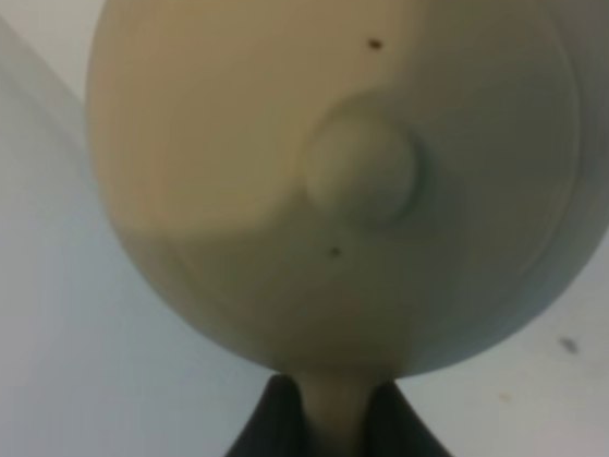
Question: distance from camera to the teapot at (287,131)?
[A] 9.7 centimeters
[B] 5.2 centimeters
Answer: [A]

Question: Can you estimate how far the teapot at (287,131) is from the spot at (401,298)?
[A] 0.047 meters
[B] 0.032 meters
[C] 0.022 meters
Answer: [B]

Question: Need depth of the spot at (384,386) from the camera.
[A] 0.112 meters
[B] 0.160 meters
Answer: [A]

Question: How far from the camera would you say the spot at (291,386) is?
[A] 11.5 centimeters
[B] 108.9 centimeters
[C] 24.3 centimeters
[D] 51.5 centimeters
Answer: [A]

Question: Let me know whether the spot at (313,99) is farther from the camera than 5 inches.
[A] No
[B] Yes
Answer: [A]

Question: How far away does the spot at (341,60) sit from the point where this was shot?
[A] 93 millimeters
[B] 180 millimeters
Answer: [A]

